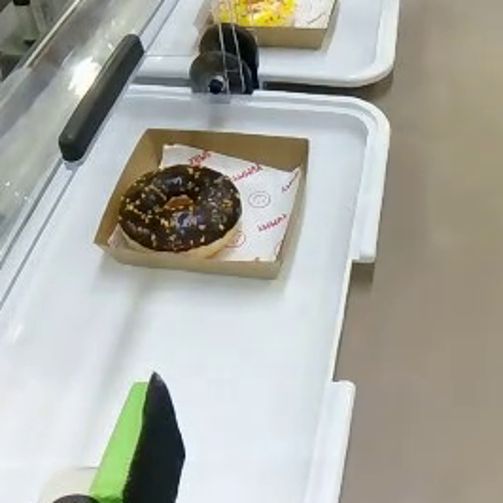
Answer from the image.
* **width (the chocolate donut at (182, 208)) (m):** 0.090
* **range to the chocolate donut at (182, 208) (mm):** 511
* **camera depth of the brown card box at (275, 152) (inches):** 22.1
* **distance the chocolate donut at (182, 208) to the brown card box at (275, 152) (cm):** 9.5
